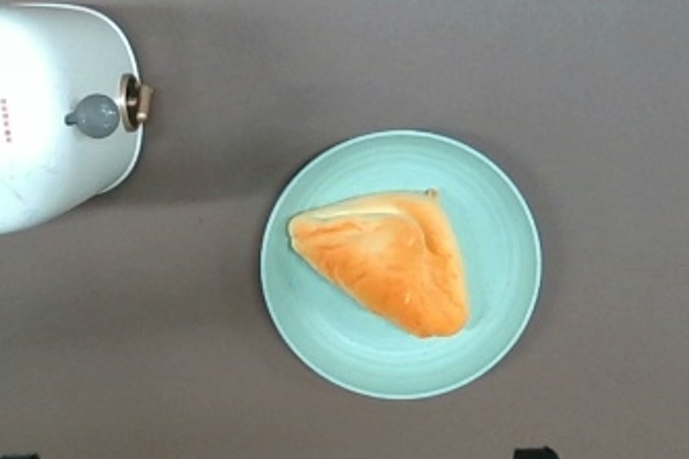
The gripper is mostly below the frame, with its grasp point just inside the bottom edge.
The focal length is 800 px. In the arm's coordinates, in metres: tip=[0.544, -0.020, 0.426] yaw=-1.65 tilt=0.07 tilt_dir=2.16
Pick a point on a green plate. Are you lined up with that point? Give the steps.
Green plate: at (503, 294)
Going straight down, the gripper lands at: (355, 146)
Offset right in the image ≈ 0.105 m
Offset up in the image ≈ -0.111 m
Image right, in the arm's axes = (cos(yaw), sin(yaw)) = (cos(-1.65), sin(-1.65)) = (-0.079, -0.997)
Image up, in the arm's axes = (-sin(yaw), cos(yaw)) = (0.997, -0.079)
Move = offset right × image right + offset up × image up = 0.105 × (-0.079, -0.997) + (-0.111) × (0.997, -0.079) = (-0.119, -0.096) m
Goal = tip + move = (0.544, -0.020) + (-0.119, -0.096) = (0.425, -0.116) m
Distance to move = √((-0.119)² + (-0.096)²) = 0.153 m
Lined up (within 0.02 m)? 0.153 ≥ 0.02, so no
